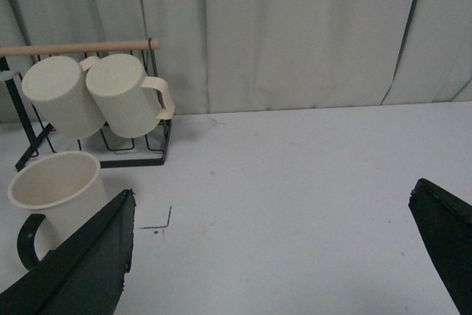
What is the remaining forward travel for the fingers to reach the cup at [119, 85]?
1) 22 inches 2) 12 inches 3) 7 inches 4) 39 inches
2)
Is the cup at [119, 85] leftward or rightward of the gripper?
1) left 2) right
1)
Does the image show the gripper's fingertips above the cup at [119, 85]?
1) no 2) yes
1)
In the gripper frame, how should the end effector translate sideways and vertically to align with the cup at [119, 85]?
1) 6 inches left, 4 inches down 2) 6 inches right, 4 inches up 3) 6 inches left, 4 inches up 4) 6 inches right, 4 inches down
1)
